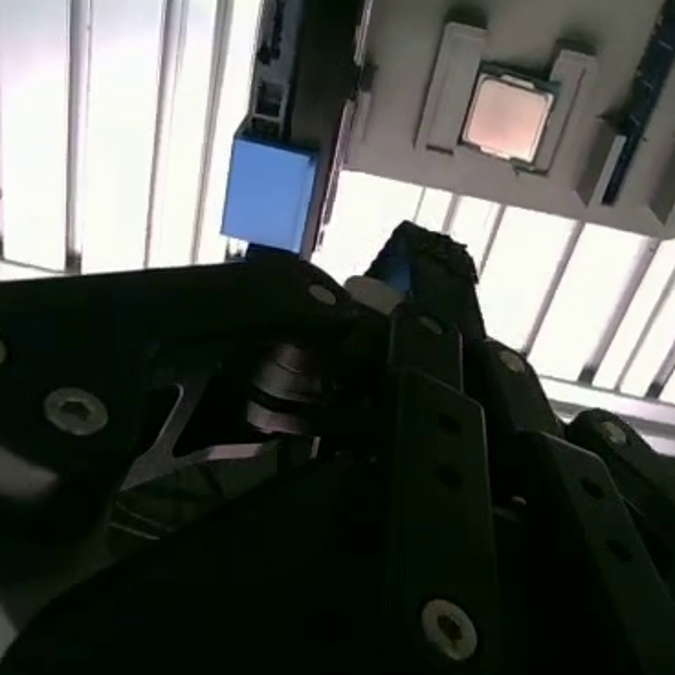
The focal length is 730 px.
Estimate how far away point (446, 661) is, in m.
0.061
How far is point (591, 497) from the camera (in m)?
0.091
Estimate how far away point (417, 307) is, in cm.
12.5
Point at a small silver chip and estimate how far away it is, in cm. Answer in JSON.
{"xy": [509, 109], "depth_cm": 30.8}
